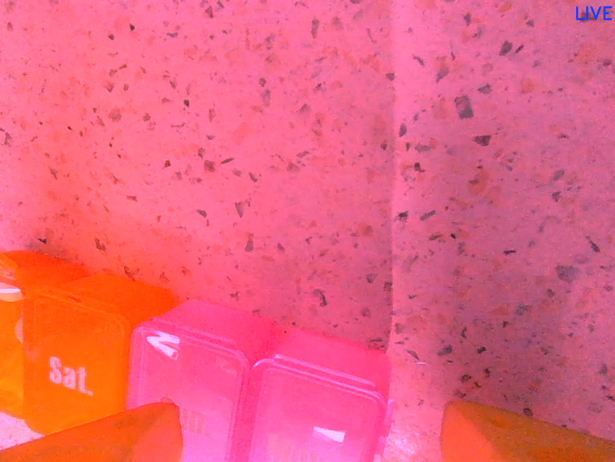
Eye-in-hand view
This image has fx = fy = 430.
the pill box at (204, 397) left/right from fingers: left by 2cm
